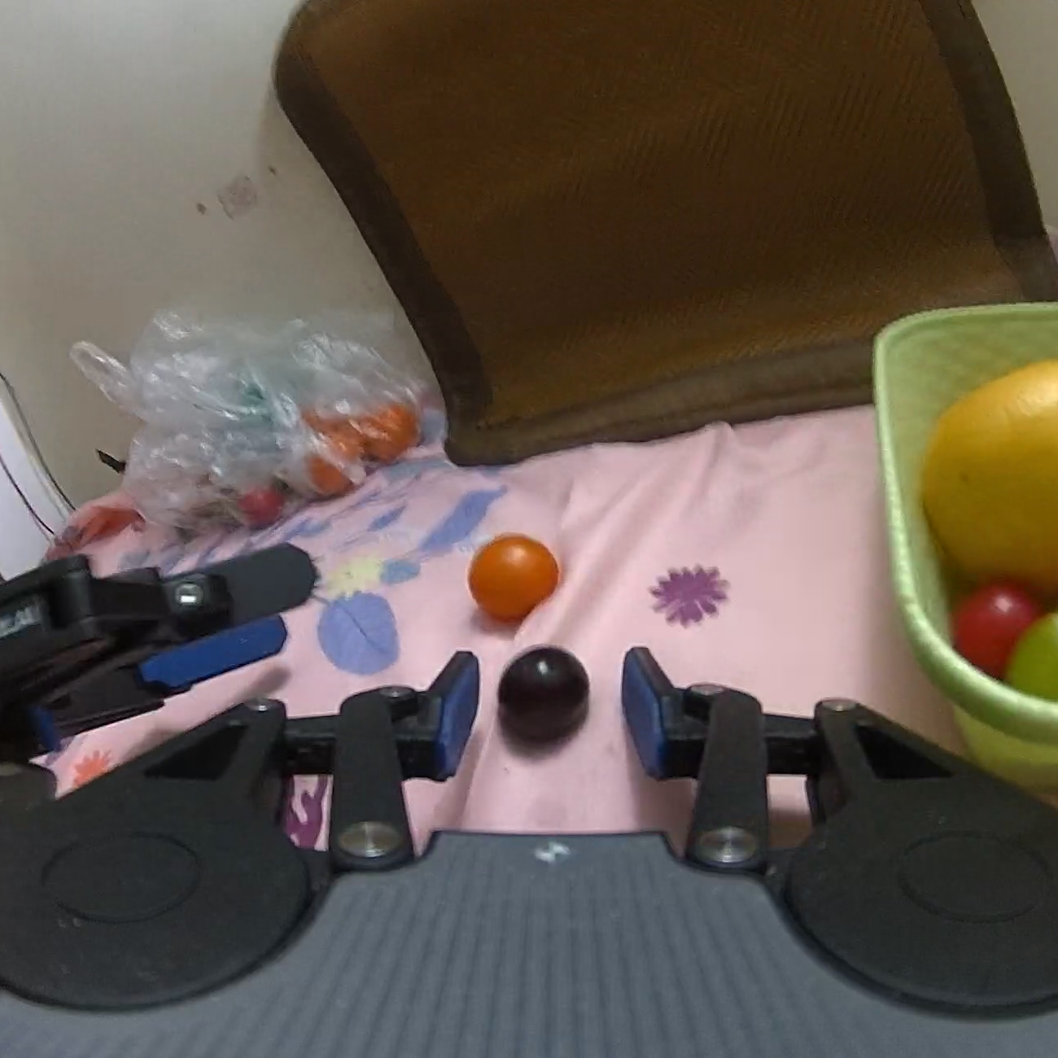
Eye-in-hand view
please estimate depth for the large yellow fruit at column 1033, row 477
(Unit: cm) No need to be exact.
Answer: 10 cm
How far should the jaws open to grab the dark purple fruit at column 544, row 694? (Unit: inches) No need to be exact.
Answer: 1 in
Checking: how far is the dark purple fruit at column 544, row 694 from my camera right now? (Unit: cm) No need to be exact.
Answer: 15 cm
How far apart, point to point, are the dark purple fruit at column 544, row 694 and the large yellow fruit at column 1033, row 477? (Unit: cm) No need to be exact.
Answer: 13 cm
